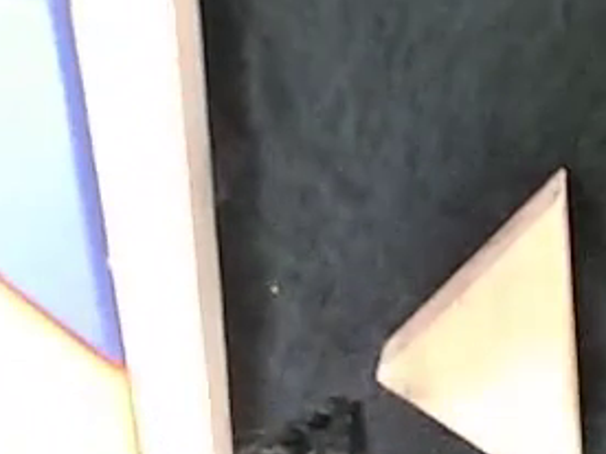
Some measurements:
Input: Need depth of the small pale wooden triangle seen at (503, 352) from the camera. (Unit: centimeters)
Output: 12.1 centimeters.
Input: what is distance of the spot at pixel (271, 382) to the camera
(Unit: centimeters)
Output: About 14.0 centimeters from the camera.
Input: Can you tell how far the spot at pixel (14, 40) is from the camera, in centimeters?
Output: The camera is 10.7 centimeters from the spot at pixel (14, 40).
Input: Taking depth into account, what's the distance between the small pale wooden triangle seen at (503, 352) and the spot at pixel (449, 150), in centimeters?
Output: Roughly 2.6 centimeters.
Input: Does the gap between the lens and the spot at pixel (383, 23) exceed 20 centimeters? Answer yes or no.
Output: no
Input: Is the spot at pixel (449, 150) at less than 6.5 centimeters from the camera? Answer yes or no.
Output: no
